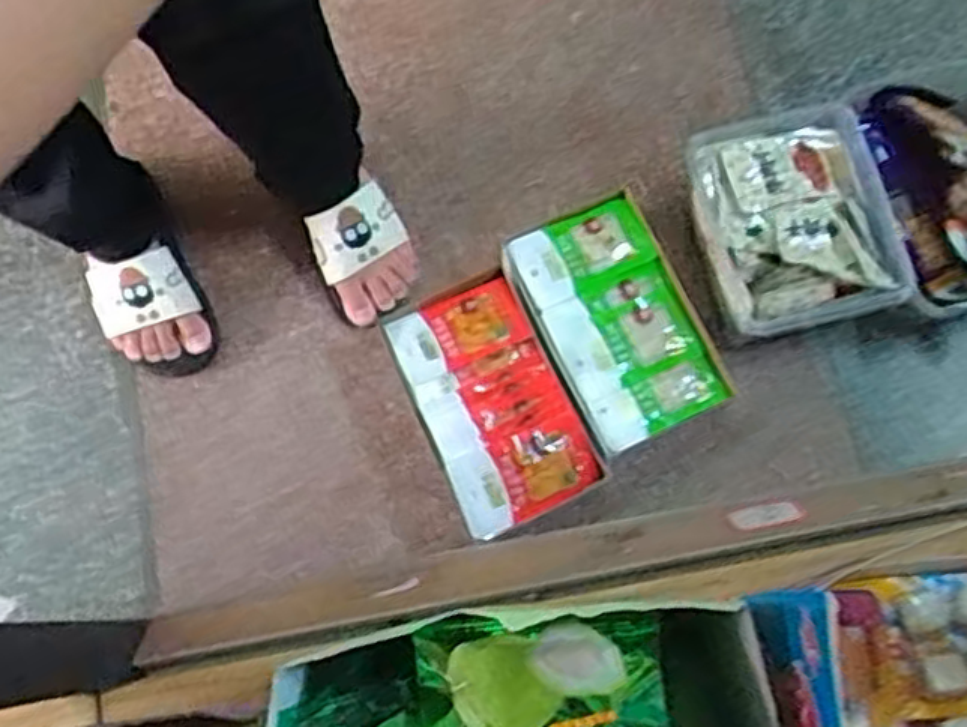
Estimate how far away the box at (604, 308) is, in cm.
91.7
